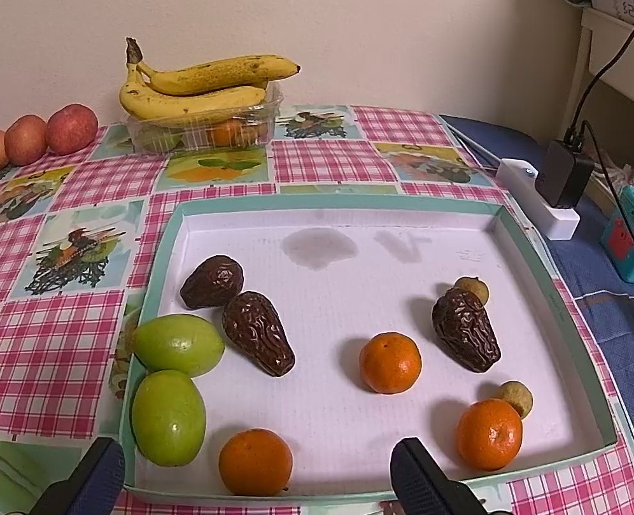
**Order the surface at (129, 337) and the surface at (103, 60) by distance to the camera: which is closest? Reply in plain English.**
Should be the surface at (129, 337).

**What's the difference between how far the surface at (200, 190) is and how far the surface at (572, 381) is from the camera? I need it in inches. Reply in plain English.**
Around 5.4 inches deeper.

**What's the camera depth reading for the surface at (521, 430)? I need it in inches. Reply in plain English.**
It's about 6.9 inches away.

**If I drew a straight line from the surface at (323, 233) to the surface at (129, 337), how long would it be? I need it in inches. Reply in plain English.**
6.8 inches or so.

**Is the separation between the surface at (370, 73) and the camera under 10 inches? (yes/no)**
No.

